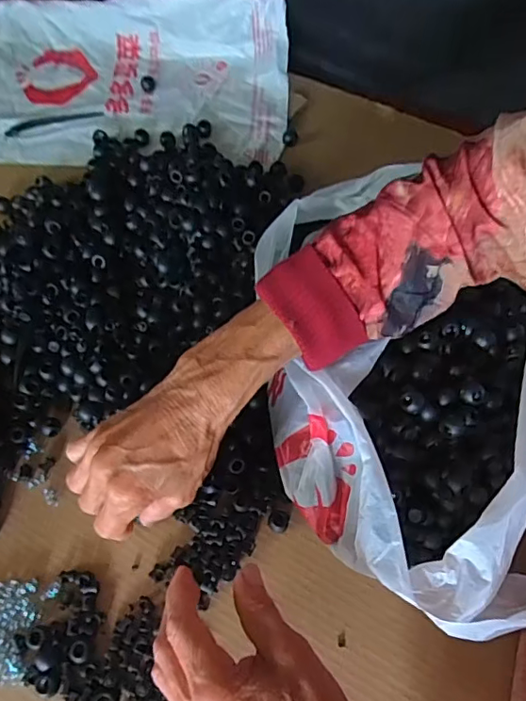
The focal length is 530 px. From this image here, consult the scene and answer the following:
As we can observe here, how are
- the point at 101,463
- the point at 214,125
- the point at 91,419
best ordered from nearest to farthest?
the point at 101,463, the point at 91,419, the point at 214,125

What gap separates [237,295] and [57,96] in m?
0.360

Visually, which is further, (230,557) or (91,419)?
(91,419)

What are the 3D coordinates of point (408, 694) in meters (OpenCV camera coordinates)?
(0.092, 0.218, 0.306)

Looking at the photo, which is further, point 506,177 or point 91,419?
point 91,419

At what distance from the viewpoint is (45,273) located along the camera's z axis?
0.452 m

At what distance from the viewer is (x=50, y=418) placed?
40.3 cm

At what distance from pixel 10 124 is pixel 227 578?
524 millimetres

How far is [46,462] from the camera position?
15.21 inches

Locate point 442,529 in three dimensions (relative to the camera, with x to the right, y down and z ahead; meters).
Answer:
(0.111, 0.112, 0.317)

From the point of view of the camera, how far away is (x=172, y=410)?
310mm

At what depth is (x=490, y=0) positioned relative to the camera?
1.703 feet

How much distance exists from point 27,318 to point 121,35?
409mm

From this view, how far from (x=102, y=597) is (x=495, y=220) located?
1.092ft

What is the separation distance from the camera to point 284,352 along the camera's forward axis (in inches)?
12.29

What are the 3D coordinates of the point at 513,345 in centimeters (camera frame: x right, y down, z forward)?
(17.1, 0.0, 37.6)

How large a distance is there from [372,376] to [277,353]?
0.077 m

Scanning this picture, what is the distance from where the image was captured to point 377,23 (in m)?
0.600

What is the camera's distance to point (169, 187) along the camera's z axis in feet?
1.715

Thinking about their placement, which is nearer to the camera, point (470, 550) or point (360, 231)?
point (470, 550)

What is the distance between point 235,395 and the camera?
0.311m

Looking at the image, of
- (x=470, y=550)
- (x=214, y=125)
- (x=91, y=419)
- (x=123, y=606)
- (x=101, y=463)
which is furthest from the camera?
(x=214, y=125)

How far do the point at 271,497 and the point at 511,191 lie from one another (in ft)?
0.770
